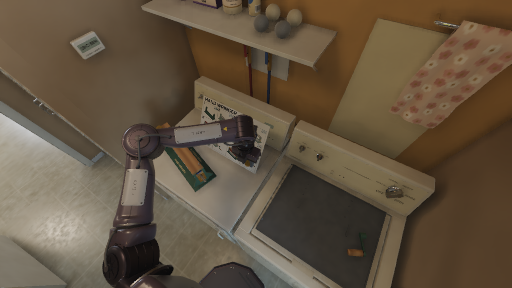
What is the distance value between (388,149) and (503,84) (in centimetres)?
50.0

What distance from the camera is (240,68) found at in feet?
4.196

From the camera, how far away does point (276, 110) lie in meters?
1.134

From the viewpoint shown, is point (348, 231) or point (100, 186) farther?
point (100, 186)

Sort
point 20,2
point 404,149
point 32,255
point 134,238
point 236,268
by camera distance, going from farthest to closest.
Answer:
point 32,255 > point 236,268 > point 404,149 > point 20,2 > point 134,238

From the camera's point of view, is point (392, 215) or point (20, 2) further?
point (392, 215)

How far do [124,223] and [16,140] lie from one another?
3.289 meters

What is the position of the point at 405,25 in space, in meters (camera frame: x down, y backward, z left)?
(-0.399, -0.672, -0.504)

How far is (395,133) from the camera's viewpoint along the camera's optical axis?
0.995 metres

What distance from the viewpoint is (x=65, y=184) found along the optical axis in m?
2.108

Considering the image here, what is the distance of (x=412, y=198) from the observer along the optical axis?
0.904 metres

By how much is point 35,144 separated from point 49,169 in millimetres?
502

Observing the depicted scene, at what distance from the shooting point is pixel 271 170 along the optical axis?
115.3 centimetres

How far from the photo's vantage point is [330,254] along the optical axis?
88.0 cm

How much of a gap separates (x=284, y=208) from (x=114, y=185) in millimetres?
1956

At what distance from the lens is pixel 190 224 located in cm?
184.9

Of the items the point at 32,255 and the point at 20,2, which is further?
the point at 32,255

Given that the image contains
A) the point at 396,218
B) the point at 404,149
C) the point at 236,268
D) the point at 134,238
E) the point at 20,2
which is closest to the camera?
the point at 134,238

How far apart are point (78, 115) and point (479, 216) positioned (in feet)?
5.500

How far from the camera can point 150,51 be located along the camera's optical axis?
1.167 meters

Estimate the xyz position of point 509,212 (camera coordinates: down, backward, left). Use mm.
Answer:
(188, -548, -697)

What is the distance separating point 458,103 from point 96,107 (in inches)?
62.70

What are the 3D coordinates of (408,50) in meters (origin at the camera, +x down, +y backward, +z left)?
(-0.336, -0.718, -0.549)
